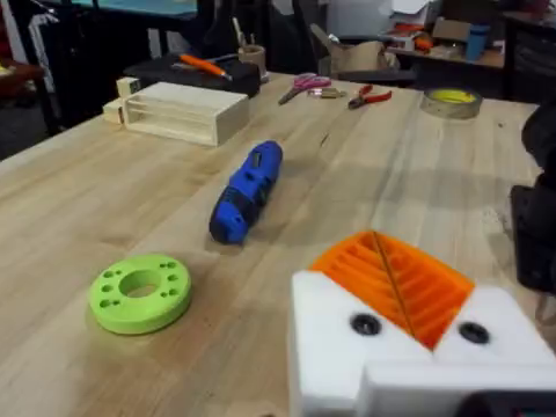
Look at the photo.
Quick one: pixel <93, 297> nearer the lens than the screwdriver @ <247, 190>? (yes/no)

yes

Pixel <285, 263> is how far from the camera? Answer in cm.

43.5cm

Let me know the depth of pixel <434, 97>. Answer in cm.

80.4cm

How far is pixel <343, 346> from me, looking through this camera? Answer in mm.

104mm

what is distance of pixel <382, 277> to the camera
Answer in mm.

136mm

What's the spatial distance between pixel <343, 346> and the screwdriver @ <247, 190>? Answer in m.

0.386m

